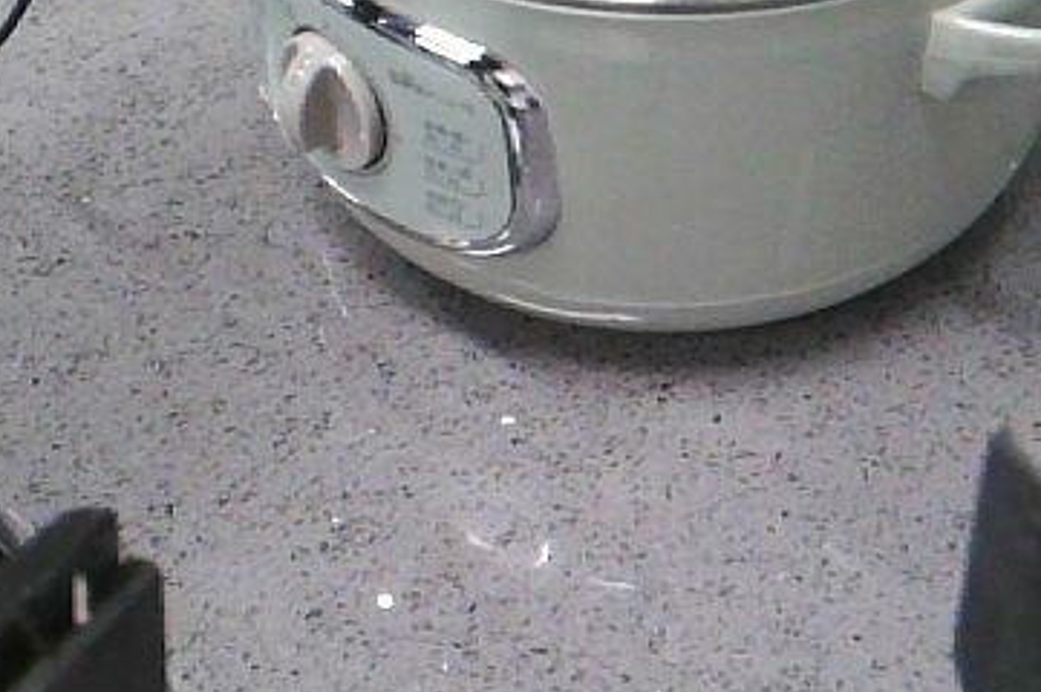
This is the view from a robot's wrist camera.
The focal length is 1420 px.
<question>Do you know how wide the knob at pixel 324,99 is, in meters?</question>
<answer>0.037 m</answer>
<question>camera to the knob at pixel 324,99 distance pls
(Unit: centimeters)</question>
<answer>36.9 cm</answer>
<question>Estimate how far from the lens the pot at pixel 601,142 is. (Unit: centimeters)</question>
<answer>34.3 cm</answer>
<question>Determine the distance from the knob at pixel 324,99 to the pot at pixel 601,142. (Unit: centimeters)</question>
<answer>7.6 cm</answer>
